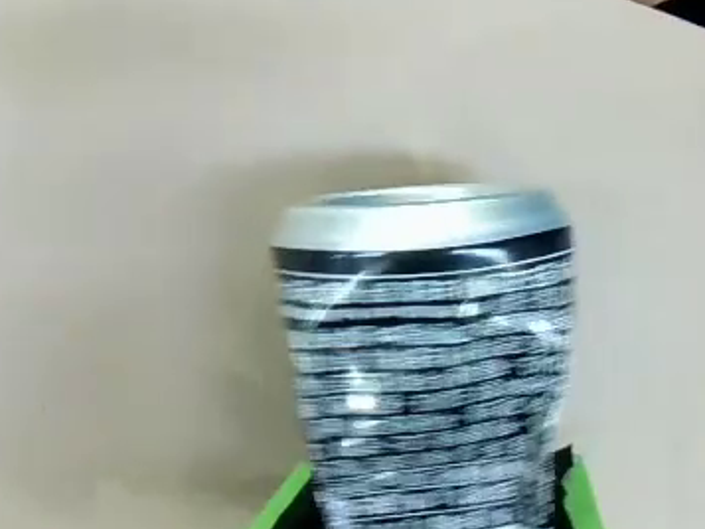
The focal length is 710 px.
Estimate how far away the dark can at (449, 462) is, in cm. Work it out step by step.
True size ≈ 4.3 cm
Edges: (313, 468), (552, 458)
Apparent size = √((552 - 313)² + (468 - 458)²) = 239 px
Depth = focal length · true size / apparent size = 710 · 4.3 / 239 = 12.8 cm
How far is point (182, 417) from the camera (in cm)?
14.1
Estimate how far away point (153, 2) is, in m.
0.126
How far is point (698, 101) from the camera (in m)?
0.160
